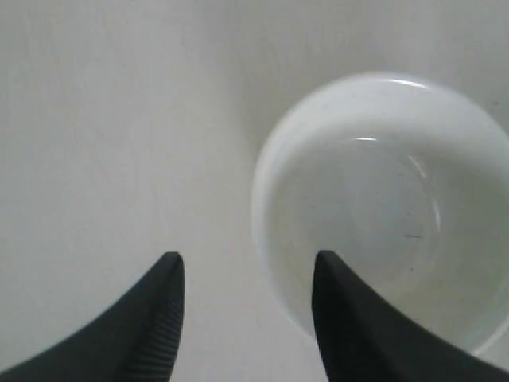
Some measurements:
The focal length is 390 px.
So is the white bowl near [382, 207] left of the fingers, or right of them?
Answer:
Right
